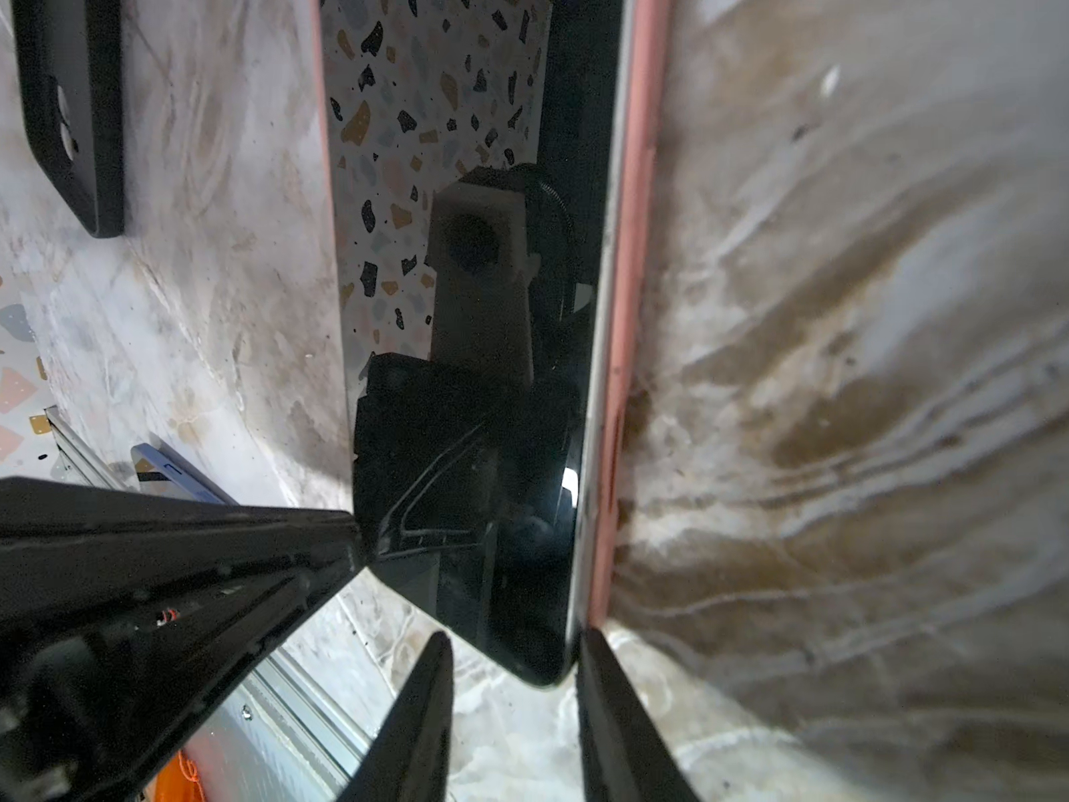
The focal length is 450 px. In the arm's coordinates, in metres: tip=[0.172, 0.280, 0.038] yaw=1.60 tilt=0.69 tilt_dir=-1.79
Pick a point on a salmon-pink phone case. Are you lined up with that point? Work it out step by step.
Salmon-pink phone case: pixel (629, 299)
Spot straight below the gripper: (530, 633)
Gap right in the picture ≈ 0.013 m
Gap up in the picture ≈ 0.068 m
Picture right, in the arm's axes = (cos(yaw), sin(yaw)) = (cos(1.60), sin(1.60)) = (-0.029, 1.000)
Picture up, in the arm's axes = (-sin(yaw), cos(yaw)) = (-1.000, -0.029)
Move = gap right × picture right + gap up × picture up = 0.013 × (-0.029, 1.000) + 0.068 × (-1.000, -0.029) = (-0.068, 0.011) m
New position = tip + move = (0.172, 0.280) + (-0.068, 0.011) = (0.104, 0.291) m
Distance to move = √((-0.068)² + 0.011²) = 0.069 m
Lined up (within 0.02 m)? 0.069 ≥ 0.02, so no
